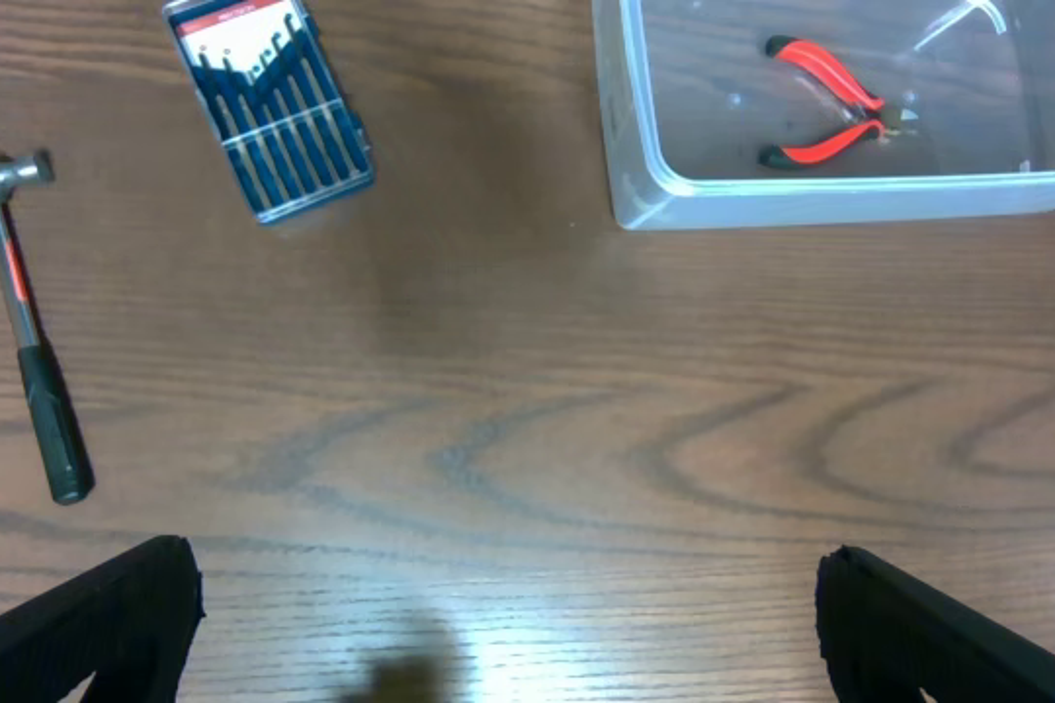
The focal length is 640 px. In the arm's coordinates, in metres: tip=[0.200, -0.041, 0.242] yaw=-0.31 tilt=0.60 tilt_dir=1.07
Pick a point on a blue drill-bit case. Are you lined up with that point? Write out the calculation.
Blue drill-bit case: pixel (286, 125)
Spot straight below the gripper: (447, 477)
Error right in the picture ≈ -0.092 m
Error up in the picture ≈ 0.189 m
Picture right, in the arm's axes = (cos(yaw), sin(yaw)) = (cos(-0.31), sin(-0.31)) = (0.952, -0.305)
Picture up, in the arm's axes = (-sin(yaw), cos(yaw)) = (0.305, 0.952)
Move = error right * picture right + error up * picture up = -0.092 * (0.952, -0.305) + 0.189 * (0.305, 0.952) = (-0.030, 0.208) m
Target = tip + move = (0.200, -0.041) + (-0.030, 0.208) = (0.170, 0.167) m
Length of the move = sqrt((-0.030)^2 + 0.208^2) = 0.210 m
Lined up (within 0.02 m)? 0.210 >= 0.02, so no
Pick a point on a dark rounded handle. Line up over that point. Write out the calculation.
Dark rounded handle: pixel (65, 457)
Spot straight below the gripper: (447, 477)
Error right in the picture ≈ -0.192 m
Error up in the picture ≈ 0.009 m
Picture right, in the arm's axes = (cos(yaw), sin(yaw)) = (cos(-0.31), sin(-0.31)) = (0.952, -0.305)
Picture up, in the arm's axes = (-sin(yaw), cos(yaw)) = (0.305, 0.952)
Move = error right * picture right + error up * picture up = -0.192 * (0.952, -0.305) + 0.009 * (0.305, 0.952) = (-0.180, 0.067) m
Target = tip + move = (0.200, -0.041) + (-0.180, 0.067) = (0.020, 0.026) m
Length of the move = sqrt((-0.180)^2 + 0.067^2) = 0.192 m
Already lined up (within 0.02 m)? 0.192 >= 0.02, so no
